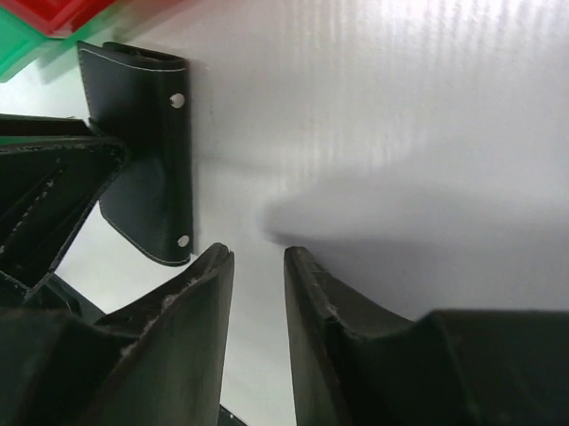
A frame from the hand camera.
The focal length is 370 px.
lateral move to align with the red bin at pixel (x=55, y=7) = Left by 0.085 meters
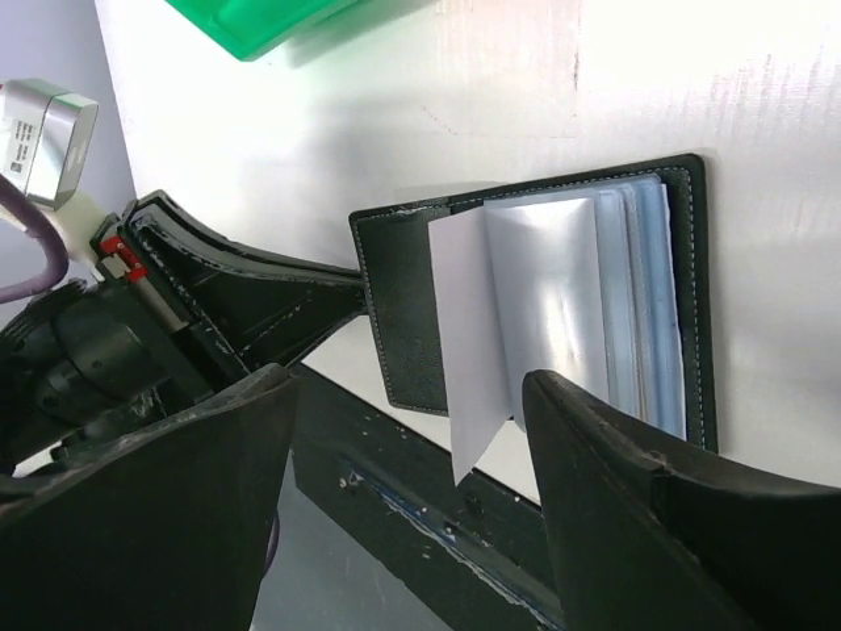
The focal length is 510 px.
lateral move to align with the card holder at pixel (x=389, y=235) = Left by 0.012 meters
